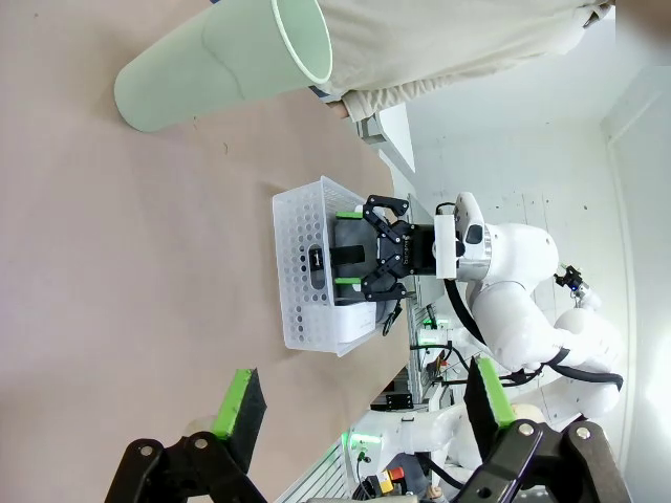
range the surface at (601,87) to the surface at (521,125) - 0.91 m
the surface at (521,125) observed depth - 3.03 m
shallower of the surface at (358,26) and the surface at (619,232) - The surface at (358,26)
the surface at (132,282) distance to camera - 0.26 m
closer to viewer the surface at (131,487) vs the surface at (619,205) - The surface at (131,487)
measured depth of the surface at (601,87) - 2.19 m
